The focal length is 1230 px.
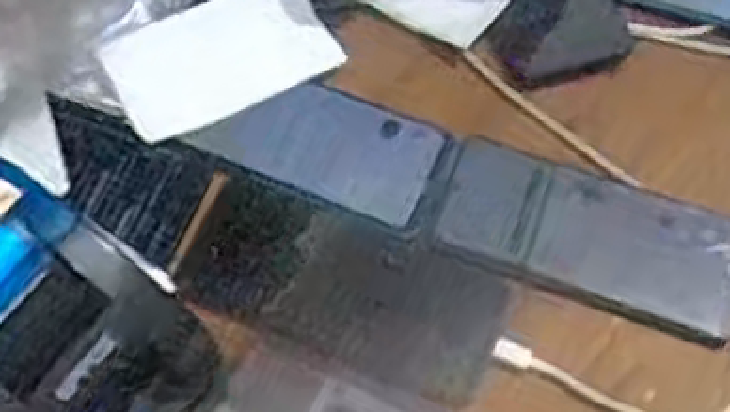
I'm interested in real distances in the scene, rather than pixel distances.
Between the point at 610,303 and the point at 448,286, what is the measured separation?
0.281 feet

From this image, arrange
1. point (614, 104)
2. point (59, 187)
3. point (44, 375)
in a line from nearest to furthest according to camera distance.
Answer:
1. point (44, 375)
2. point (59, 187)
3. point (614, 104)

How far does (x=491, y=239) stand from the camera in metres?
0.69

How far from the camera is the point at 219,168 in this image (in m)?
0.68

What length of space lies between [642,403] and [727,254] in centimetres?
10.1

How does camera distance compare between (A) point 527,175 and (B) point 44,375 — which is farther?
(A) point 527,175

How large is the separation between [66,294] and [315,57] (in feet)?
0.75

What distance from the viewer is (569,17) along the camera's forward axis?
2.493 ft

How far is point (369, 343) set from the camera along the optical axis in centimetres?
64.9

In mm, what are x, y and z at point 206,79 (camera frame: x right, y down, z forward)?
(-92, -73, 710)

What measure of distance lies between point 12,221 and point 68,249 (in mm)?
29

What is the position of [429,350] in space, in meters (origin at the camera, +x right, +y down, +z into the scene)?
(0.033, 0.075, 0.651)

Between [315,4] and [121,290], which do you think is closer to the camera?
[121,290]

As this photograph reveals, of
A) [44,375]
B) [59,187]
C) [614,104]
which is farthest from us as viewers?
[614,104]

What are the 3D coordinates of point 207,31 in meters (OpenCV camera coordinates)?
(-0.093, -0.103, 0.720)

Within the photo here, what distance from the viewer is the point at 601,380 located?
651mm

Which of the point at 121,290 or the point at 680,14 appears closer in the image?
the point at 121,290

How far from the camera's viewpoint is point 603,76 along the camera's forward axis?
0.74m

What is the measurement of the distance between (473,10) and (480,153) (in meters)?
0.10

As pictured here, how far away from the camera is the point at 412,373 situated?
644 millimetres

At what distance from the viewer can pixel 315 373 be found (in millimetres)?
631

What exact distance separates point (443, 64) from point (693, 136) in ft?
0.49

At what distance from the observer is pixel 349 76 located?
0.73 meters
